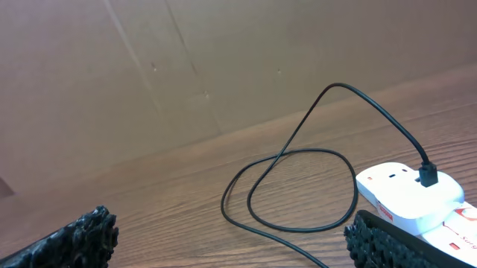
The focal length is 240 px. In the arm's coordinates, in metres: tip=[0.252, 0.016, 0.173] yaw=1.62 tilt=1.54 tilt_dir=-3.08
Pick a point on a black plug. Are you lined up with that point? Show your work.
Black plug: pixel (428, 170)
Where the gripper would land, going straight down: below the picture
Offset right in the picture ≈ 0.147 m
Offset up in the picture ≈ 0.116 m
Picture right, in the arm's axes = (cos(yaw), sin(yaw)) = (cos(1.62), sin(1.62)) = (-0.049, 0.999)
Picture up, in the arm's axes = (-sin(yaw), cos(yaw)) = (-0.999, -0.049)
Move = offset right × picture right + offset up × picture up = 0.147 × (-0.049, 0.999) + 0.116 × (-0.999, -0.049) = (-0.123, 0.141) m
New position = tip + move = (0.252, 0.016) + (-0.123, 0.141) = (0.129, 0.157) m
Distance to move = √((-0.123)² + 0.141²) = 0.187 m
Lined up (within 0.02 m)? 0.187 ≥ 0.02, so no
